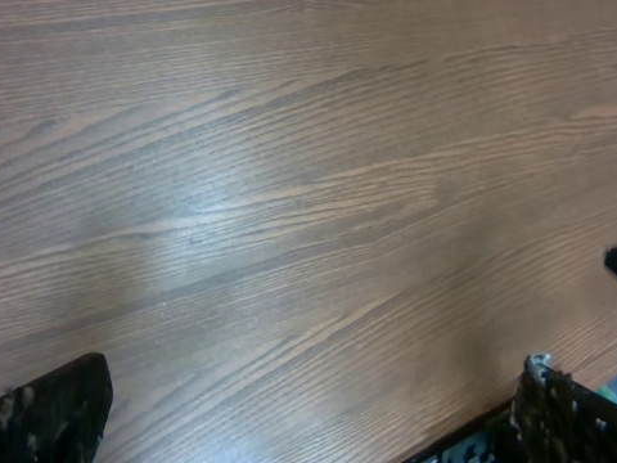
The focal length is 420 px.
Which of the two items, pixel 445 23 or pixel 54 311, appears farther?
pixel 445 23

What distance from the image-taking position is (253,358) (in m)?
0.46

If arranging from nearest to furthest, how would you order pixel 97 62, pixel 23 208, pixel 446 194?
pixel 23 208 < pixel 97 62 < pixel 446 194

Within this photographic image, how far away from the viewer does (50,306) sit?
0.40m

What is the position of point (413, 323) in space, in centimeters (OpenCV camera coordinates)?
(13.5, 11.8, 53.4)

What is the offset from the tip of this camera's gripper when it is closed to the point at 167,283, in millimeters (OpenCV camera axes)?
(-147, 20, 340)

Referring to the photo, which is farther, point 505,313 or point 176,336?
point 505,313

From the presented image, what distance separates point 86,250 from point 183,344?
0.13 m

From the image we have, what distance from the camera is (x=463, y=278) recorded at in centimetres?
56.4

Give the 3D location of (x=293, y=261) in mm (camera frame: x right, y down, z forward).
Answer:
(-17, 35, 483)

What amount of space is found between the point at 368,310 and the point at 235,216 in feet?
0.65

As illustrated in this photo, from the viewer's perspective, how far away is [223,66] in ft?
1.52

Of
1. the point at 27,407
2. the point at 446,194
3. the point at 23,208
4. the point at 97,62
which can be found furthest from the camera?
the point at 446,194

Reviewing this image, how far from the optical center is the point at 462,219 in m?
0.57

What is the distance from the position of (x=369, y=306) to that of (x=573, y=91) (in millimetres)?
493

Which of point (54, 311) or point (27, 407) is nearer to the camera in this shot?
point (27, 407)

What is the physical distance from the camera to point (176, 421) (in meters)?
0.43

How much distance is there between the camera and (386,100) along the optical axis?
53.5cm

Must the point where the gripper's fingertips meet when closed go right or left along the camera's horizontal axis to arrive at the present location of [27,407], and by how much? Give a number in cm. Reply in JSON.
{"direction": "left", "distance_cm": 4.8}

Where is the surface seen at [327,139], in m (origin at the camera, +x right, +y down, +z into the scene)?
(0.023, -0.111, 0.504)

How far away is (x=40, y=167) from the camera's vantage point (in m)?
0.40

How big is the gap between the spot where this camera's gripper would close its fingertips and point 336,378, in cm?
42.5

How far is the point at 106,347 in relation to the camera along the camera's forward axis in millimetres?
414

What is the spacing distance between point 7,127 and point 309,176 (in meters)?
0.30

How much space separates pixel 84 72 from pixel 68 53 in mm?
22

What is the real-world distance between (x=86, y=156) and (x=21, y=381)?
0.22m

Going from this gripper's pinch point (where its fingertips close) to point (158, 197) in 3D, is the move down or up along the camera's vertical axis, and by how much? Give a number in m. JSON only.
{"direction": "up", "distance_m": 0.069}
